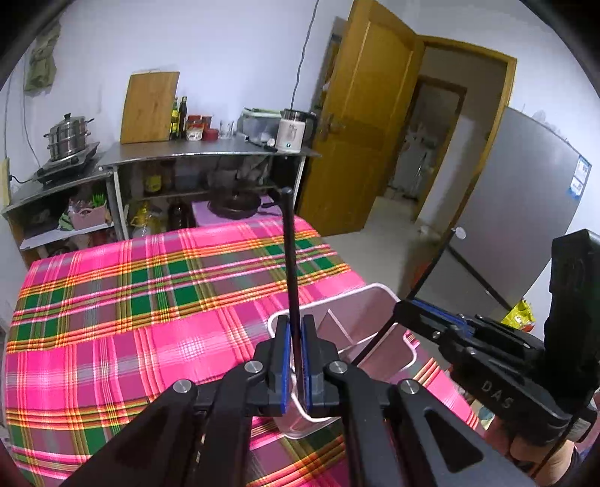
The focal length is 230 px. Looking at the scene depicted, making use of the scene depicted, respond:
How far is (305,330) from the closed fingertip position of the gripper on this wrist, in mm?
29

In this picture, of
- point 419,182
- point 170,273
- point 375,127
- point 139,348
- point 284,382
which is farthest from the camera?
point 419,182

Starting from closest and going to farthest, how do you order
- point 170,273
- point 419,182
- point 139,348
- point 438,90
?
1. point 139,348
2. point 170,273
3. point 438,90
4. point 419,182

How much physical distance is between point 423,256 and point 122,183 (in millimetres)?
2600

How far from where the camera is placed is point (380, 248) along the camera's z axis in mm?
2028

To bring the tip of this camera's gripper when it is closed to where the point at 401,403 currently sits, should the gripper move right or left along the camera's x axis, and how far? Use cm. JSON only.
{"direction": "right", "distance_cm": 3.3}

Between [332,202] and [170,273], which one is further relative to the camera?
[332,202]

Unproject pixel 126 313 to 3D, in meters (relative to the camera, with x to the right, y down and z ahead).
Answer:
(-0.271, 0.081, 0.286)

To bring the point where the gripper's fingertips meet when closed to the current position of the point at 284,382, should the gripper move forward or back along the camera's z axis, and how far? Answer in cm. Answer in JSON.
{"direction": "back", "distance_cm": 5.6}

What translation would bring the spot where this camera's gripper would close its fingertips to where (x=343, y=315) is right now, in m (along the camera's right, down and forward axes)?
(0.053, 0.027, 0.125)

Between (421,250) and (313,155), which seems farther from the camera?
(421,250)

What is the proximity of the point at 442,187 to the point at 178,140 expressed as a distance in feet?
9.206

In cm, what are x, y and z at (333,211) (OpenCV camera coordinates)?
(29.1, -40.0, 179.2)

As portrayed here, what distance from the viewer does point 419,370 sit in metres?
0.320

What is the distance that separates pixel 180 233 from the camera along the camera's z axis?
0.474 meters

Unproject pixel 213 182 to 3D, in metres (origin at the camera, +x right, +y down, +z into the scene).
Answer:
(-0.538, -0.506, 1.345)

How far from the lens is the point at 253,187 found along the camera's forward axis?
1.467 meters

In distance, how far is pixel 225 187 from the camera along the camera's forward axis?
136.7cm

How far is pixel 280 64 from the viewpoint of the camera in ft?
3.670

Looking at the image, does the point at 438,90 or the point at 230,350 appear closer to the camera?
the point at 230,350

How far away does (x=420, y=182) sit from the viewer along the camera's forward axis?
11.159ft

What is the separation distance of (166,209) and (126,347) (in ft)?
4.436

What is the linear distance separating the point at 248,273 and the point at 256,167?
1223mm

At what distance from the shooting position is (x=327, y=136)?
1290 millimetres

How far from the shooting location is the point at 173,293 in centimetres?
34.1

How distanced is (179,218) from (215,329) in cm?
129.4

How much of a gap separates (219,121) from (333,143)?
0.756m
